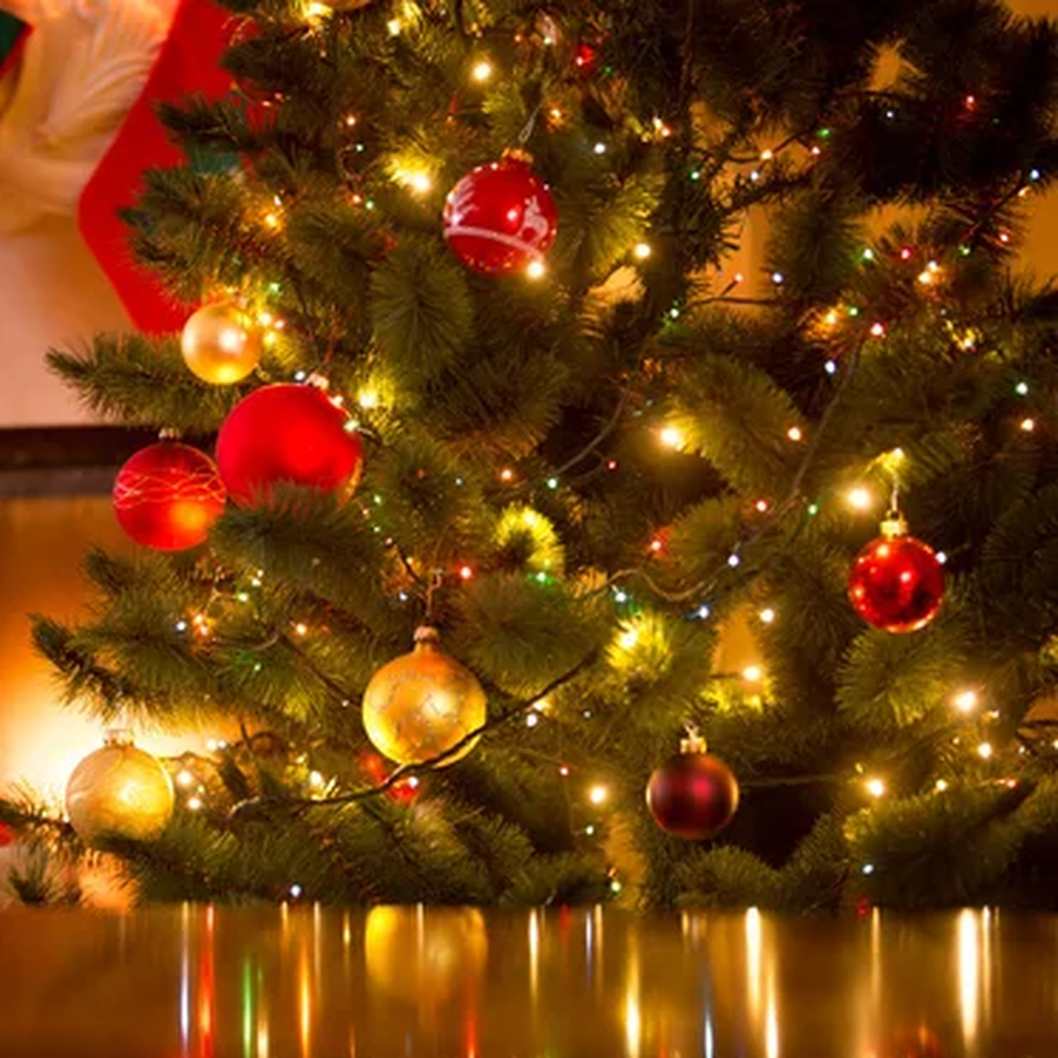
dist the red ornament ball @ (x=287, y=443) to the orange bauble @ (x=168, y=497) (feet): 0.6
true length of the red ornament ball @ (x=287, y=443) (feet): 0.3
